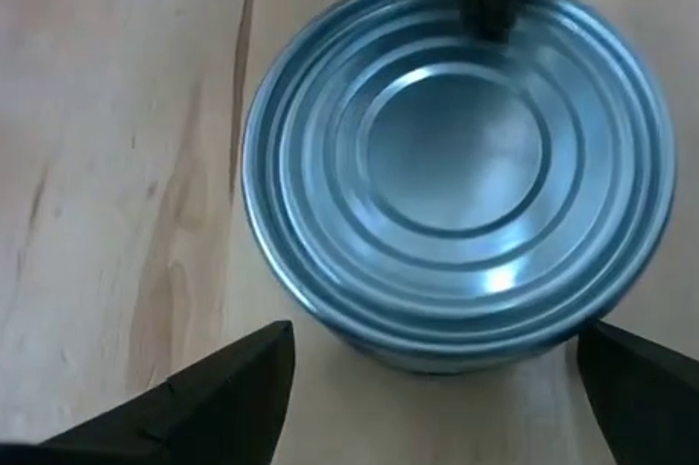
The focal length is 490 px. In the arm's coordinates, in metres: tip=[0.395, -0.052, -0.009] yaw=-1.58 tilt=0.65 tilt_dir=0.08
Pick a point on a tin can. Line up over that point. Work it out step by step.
Tin can: pixel (459, 166)
Spot straight below the gripper: (440, 338)
Offset right in the picture ≈ 0.004 m
Offset up in the picture ≈ 0.028 m
Picture right, in the arm's axes = (cos(yaw), sin(yaw)) = (cos(-1.58), sin(-1.58)) = (-0.009, -1.000)
Picture up, in the arm's axes = (-sin(yaw), cos(yaw)) = (1.000, -0.009)
Move = offset right · picture right + offset up · picture up = 0.004 · (-0.009, -1.000) + 0.028 · (1.000, -0.009) = (0.028, -0.004) m
Goal = tip + move = (0.395, -0.052) + (0.028, -0.004) = (0.423, -0.056) m
Distance to move = √(0.028² + (-0.004)²) = 0.028 m
Lined up already (within 0.02 m)? 0.028 ≥ 0.02, so no
